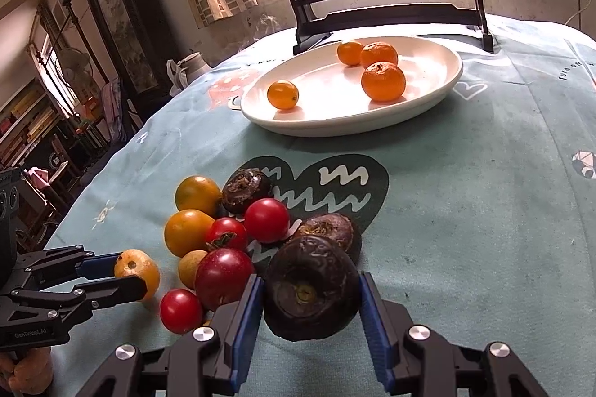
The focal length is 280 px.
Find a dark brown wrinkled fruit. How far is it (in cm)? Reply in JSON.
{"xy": [312, 292], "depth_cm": 10.7}
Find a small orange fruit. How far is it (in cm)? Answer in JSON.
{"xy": [382, 81], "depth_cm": 23.4}
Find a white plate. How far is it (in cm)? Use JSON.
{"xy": [332, 107], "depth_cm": 27.5}
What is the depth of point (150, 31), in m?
1.107
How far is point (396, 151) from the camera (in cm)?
21.0
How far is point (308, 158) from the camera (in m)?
0.233
